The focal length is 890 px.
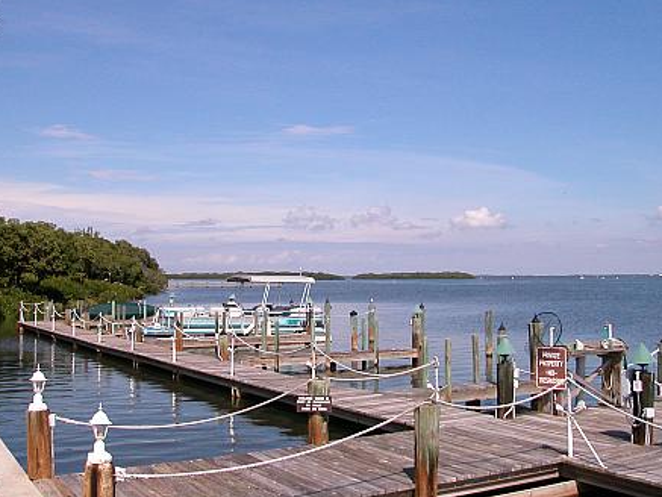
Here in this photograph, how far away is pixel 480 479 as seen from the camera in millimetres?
13170

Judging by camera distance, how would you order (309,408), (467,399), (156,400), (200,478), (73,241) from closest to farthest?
(200,478) → (309,408) → (467,399) → (156,400) → (73,241)

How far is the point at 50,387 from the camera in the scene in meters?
28.8

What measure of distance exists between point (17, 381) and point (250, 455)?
17.9 meters

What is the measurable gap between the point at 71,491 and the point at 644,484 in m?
7.93

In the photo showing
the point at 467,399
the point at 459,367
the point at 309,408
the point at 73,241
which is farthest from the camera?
the point at 73,241

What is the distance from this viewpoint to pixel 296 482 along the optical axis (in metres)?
12.8

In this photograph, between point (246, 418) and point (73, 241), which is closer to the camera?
point (246, 418)

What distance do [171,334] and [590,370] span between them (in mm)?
20539

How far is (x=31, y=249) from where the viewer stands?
222ft

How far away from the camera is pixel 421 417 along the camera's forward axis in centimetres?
1240

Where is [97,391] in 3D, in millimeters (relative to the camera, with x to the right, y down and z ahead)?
(-7285, 4459, 28036)

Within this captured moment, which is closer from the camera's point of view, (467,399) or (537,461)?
(537,461)

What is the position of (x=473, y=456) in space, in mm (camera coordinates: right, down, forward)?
(2262, 3302, 14317)

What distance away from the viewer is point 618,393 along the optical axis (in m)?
20.8

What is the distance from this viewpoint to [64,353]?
3935 cm

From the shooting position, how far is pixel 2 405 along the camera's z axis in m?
24.5

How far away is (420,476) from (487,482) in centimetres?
130

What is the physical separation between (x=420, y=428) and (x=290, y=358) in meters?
21.6

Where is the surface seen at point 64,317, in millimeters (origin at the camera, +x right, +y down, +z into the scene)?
(-16257, 4187, 54530)

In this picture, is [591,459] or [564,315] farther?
[564,315]

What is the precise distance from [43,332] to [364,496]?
38382 mm

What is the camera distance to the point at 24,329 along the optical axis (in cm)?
5070
